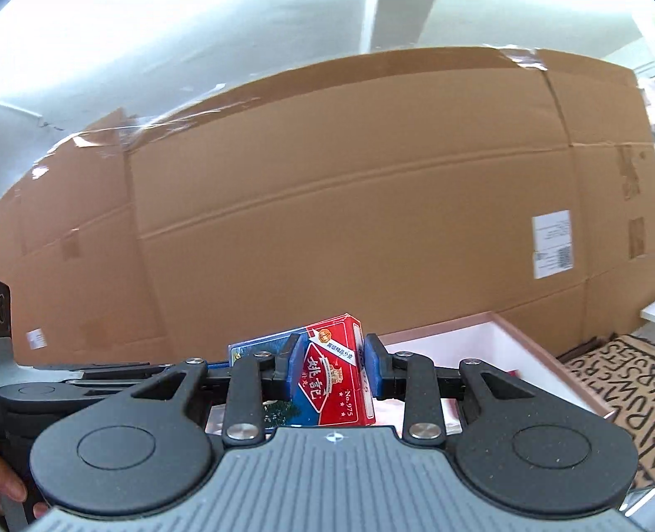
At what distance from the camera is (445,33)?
121.7 centimetres

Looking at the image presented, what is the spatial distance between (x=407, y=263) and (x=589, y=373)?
0.34 meters

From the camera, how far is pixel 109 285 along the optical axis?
1.379ft

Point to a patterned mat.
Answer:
(629, 371)

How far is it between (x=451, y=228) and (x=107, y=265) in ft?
1.71

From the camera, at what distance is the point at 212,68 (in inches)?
49.20

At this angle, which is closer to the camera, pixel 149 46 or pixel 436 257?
pixel 436 257

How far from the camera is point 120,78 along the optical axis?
3.704 ft

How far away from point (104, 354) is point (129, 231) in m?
0.23

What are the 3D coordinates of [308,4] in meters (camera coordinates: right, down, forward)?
(-0.104, -1.277, 1.116)

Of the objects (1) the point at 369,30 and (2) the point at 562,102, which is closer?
(2) the point at 562,102

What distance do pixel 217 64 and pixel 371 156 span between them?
54.17 inches

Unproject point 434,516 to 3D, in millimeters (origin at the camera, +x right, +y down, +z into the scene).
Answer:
(16, 39, 34)

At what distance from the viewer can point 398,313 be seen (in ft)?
1.31

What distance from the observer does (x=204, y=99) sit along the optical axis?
373mm

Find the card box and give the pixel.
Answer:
(336,386)

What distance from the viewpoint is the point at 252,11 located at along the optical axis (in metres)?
1.09

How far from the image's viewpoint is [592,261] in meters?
0.37

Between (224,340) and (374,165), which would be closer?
(374,165)
